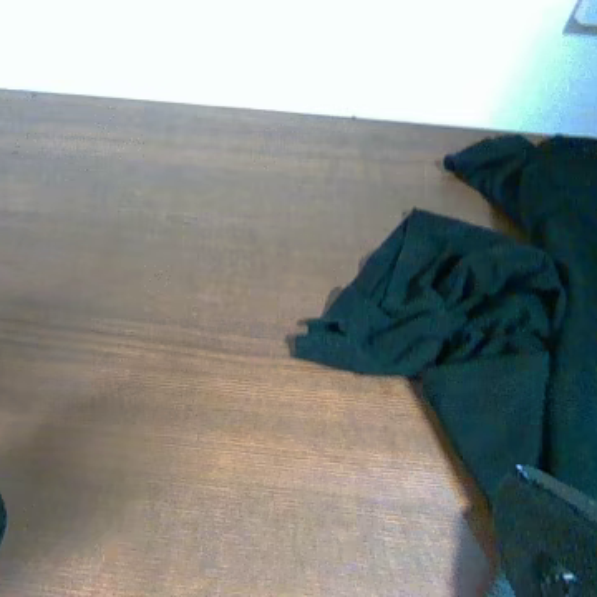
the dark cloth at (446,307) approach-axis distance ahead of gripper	32.2 cm
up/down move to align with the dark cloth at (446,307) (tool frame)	11.8 cm down
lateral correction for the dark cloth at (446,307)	Right
